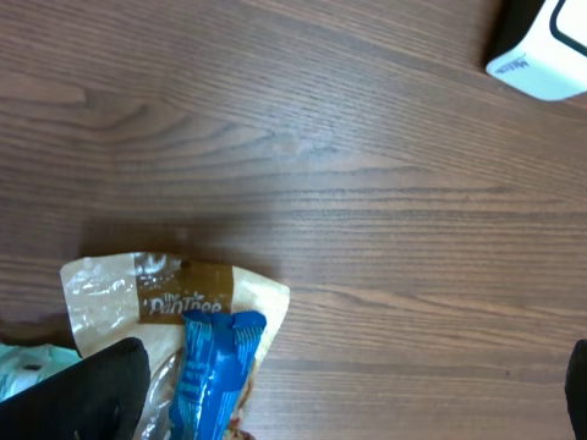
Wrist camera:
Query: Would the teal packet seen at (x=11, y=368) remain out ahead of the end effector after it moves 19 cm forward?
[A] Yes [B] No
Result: B
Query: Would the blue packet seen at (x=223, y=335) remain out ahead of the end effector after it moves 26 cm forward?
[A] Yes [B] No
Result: B
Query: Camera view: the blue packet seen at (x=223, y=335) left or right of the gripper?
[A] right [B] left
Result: B
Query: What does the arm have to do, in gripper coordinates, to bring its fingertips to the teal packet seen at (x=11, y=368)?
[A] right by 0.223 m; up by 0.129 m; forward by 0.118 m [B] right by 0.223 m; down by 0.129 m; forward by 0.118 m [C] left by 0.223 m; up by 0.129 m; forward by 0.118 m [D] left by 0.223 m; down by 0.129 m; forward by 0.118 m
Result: D
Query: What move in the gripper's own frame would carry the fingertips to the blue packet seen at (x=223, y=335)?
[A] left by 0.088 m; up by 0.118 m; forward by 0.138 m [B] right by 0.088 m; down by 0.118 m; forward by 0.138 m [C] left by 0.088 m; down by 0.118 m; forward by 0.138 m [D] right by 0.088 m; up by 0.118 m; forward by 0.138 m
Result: C
